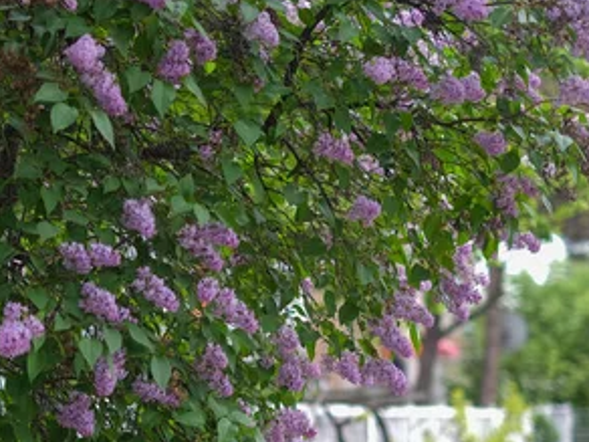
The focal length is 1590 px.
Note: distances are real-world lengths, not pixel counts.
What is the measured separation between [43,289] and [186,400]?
520 millimetres

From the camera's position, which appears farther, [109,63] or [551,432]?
[551,432]

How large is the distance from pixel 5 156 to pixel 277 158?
0.86 metres

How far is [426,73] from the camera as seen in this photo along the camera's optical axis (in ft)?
13.7

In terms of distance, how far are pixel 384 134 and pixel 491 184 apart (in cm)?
42

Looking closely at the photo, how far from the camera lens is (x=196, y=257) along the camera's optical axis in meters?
3.85

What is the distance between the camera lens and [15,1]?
3756 millimetres

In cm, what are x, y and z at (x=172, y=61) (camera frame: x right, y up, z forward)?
(-28, 36, 364)

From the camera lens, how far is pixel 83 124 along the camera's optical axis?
390cm

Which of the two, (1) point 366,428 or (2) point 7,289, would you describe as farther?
(1) point 366,428

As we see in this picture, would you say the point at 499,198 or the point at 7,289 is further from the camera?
the point at 499,198

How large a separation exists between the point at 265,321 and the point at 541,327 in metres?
40.5

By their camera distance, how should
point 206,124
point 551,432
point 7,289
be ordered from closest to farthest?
point 7,289 < point 206,124 < point 551,432

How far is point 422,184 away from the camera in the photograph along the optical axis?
4.35 m

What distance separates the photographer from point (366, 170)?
438cm

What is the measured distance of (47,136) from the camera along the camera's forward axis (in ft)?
12.6

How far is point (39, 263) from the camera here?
3.63m

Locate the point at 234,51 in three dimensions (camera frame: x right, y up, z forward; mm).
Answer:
(-148, 421, 3968)

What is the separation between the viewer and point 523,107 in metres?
4.33

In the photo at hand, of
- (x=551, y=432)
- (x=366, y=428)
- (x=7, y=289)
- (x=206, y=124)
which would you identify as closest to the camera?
(x=7, y=289)

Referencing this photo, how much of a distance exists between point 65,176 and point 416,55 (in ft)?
3.48

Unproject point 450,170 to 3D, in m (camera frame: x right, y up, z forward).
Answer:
(0.44, 0.14, 4.55)

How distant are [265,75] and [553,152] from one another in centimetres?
87
